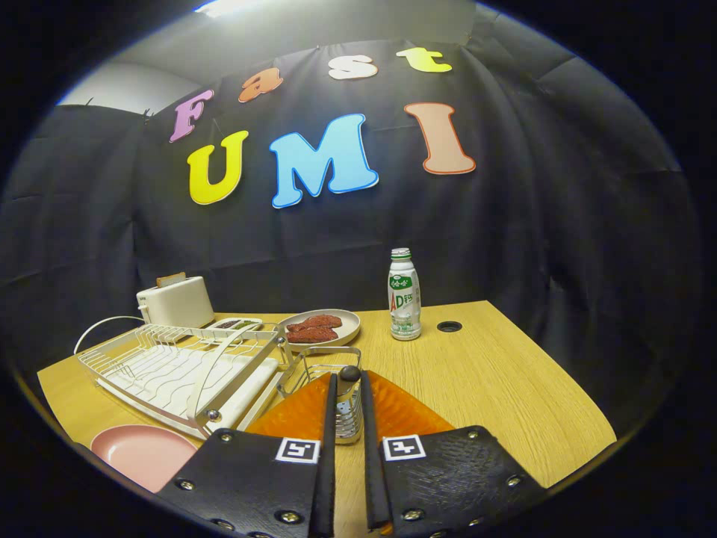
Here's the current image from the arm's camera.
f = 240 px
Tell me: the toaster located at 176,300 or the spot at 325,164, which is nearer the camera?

Pretty sure it's the toaster located at 176,300.

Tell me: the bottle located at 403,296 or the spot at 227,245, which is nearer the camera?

Pretty sure it's the bottle located at 403,296.

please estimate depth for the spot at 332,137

Close to 636 millimeters.

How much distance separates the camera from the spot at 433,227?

Maybe 632 millimeters.

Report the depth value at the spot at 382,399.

104 millimeters or so.

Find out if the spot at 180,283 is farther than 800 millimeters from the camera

No.

